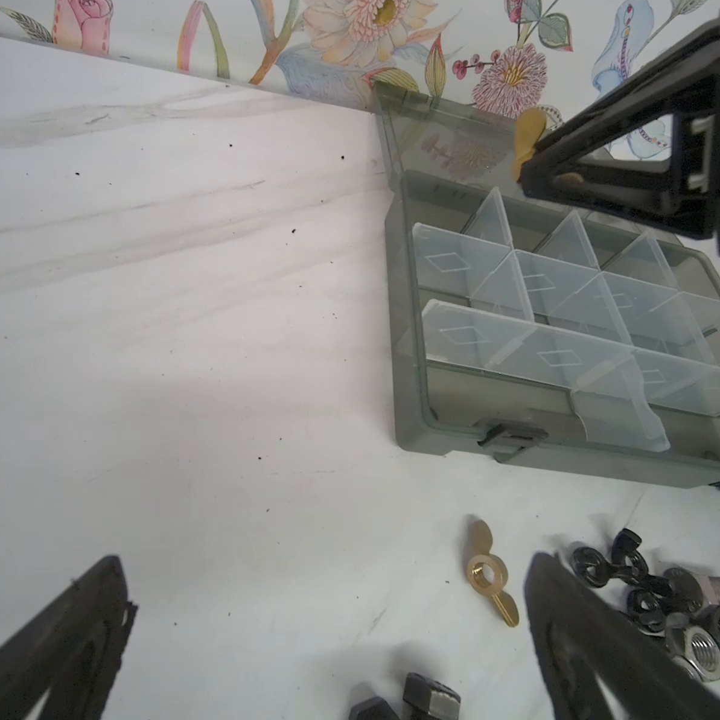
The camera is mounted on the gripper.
Q1. Which way is the loose brass wing nut at pixel <485, 568> from the fingertips, left or right, and how far? A rough figure will do.
A1. Right by 87 mm.

Q2. How does the arm need to move the fingertips, in the gripper frame, to reach the silver bolt at pixel <714, 588>? A rough figure will do.
A2. Right by 227 mm, then down by 137 mm, then forward by 90 mm.

Q3. From the fingertips, how far forward (along the gripper axis) is the loose brass wing nut at pixel <485, 568>? A rough figure will do.
A3. Around 87 mm.

